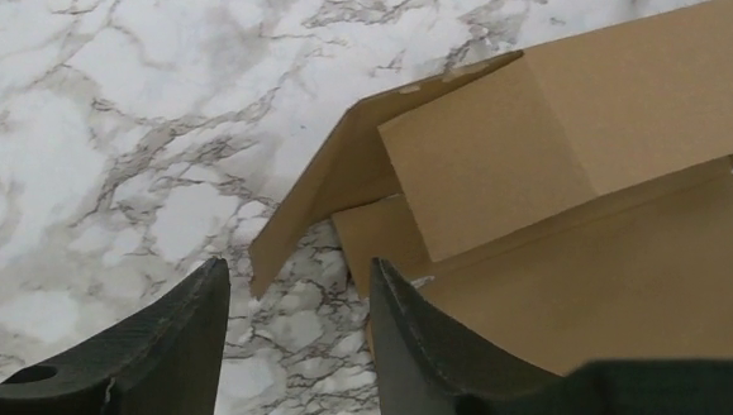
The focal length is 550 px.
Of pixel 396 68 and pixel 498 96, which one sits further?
pixel 396 68

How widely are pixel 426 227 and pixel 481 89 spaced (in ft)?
0.18

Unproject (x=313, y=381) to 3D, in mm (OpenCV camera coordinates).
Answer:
(-33, 106, 333)

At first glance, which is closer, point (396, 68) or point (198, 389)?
point (198, 389)

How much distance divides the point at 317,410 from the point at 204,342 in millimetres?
236

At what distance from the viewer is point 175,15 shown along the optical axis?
36.3 cm

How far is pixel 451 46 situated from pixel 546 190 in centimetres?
24.4

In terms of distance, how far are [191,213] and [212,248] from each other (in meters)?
0.03

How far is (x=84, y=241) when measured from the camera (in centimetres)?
32.1

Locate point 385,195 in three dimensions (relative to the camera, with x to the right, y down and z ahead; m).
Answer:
(0.011, -0.008, 0.351)

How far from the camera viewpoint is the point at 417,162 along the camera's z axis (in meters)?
0.20

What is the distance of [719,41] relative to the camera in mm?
212

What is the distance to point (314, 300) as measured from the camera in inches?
13.54

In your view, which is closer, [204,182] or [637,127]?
[637,127]

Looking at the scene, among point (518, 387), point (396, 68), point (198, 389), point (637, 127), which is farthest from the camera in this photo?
point (396, 68)

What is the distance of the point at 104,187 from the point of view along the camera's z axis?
33.0 centimetres

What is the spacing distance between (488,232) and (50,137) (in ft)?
0.92

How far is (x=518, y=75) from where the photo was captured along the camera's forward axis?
0.20 m

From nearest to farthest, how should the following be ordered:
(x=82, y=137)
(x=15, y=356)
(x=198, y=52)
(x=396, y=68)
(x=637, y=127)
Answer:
(x=637, y=127), (x=15, y=356), (x=82, y=137), (x=198, y=52), (x=396, y=68)

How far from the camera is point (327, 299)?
0.35m

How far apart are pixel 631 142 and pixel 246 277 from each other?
22.7 centimetres

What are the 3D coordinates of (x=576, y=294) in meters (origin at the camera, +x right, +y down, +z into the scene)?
(0.141, 0.058, 0.381)

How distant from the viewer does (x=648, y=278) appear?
1.295ft
